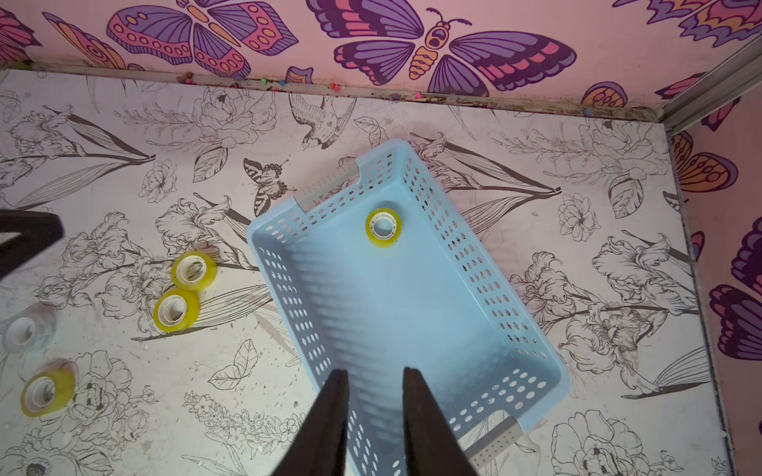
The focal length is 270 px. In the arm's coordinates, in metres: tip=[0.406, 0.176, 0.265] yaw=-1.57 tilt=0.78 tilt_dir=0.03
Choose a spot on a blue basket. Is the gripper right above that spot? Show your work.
Blue basket: pixel (419, 304)
Going straight down, the gripper lands at: (381, 344)
Error right in the picture ≈ 0.049 m
Error up in the picture ≈ 0.045 m
Picture right, in the arm's axes = (cos(yaw), sin(yaw)) = (cos(-1.57), sin(-1.57)) = (0.001, -1.000)
Picture up, in the arm's axes = (-sin(yaw), cos(yaw)) = (1.000, 0.001)
Move = error right × picture right + error up × picture up = 0.049 × (0.001, -1.000) + 0.045 × (1.000, 0.001) = (0.045, -0.049) m
New position = tip + move = (0.406, 0.176) + (0.045, -0.049) = (0.451, 0.127) m
Length of the move = √(0.045² + (-0.049)²) = 0.067 m
Lined up (within 0.02 m)? 0.067 ≥ 0.02, so no
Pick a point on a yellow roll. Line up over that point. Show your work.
Yellow roll: pixel (178, 306)
Going straight down, the gripper lands at: (381, 344)
Error right in the picture ≈ -0.270 m
Error up in the picture ≈ 0.041 m
Picture right, in the arm's axes = (cos(yaw), sin(yaw)) = (cos(-1.57), sin(-1.57)) = (0.001, -1.000)
Picture up, in the arm's axes = (-sin(yaw), cos(yaw)) = (1.000, 0.001)
Move = error right × picture right + error up × picture up = -0.270 × (0.001, -1.000) + 0.041 × (1.000, 0.001) = (0.041, 0.270) m
New position = tip + move = (0.406, 0.176) + (0.041, 0.270) = (0.447, 0.446) m
Length of the move = √(0.041² + 0.270²) = 0.273 m
Lined up to begin with (within 0.02 m)? 0.273 ≥ 0.02, so no
